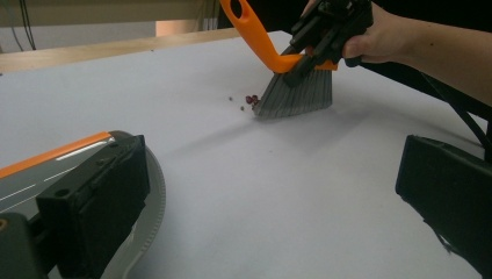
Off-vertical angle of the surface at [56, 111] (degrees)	90
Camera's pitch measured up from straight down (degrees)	52
